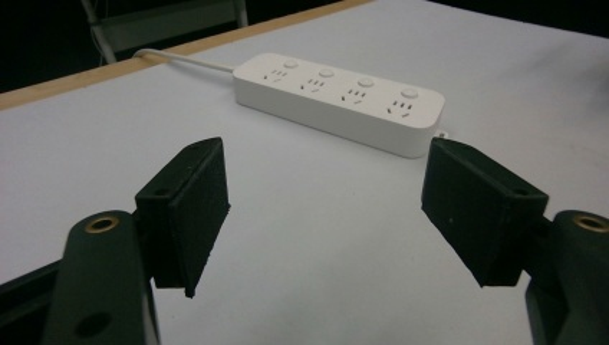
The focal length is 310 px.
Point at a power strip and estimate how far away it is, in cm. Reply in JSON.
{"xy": [379, 111], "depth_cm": 26.5}
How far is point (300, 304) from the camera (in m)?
0.174
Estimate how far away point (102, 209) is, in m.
0.229
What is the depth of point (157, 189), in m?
0.075
